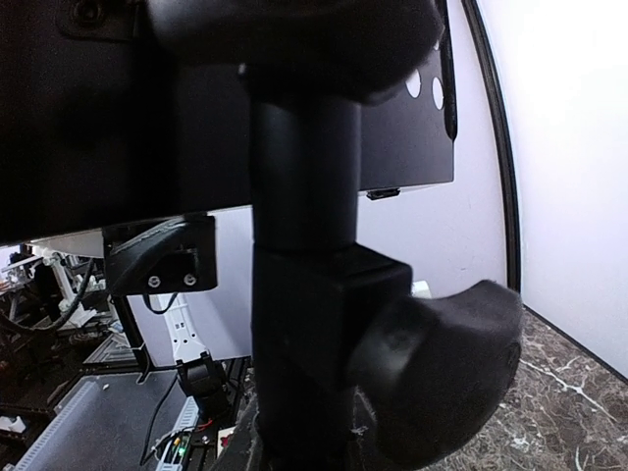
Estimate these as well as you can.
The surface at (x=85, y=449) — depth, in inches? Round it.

approximately 19 in

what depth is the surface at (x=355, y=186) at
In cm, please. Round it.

approximately 6 cm

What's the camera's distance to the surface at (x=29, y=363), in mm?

approximately 2366 mm

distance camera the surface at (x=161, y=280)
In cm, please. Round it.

approximately 19 cm

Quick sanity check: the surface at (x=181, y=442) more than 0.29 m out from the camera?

yes

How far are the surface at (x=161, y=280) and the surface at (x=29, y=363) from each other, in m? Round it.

approximately 3.61 m

